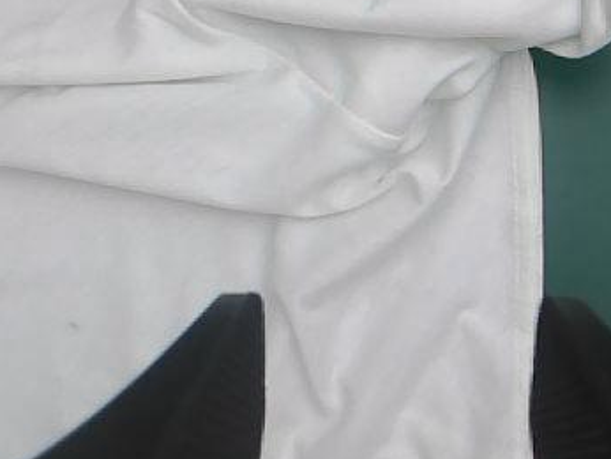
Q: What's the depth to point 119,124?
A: 37.3 centimetres
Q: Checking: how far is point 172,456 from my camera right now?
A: 8.3 centimetres
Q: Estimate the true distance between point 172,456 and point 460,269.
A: 26.6 centimetres
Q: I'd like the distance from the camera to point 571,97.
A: 33.5 centimetres
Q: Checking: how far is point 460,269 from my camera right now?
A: 33.9 centimetres
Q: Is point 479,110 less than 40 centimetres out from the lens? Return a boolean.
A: true
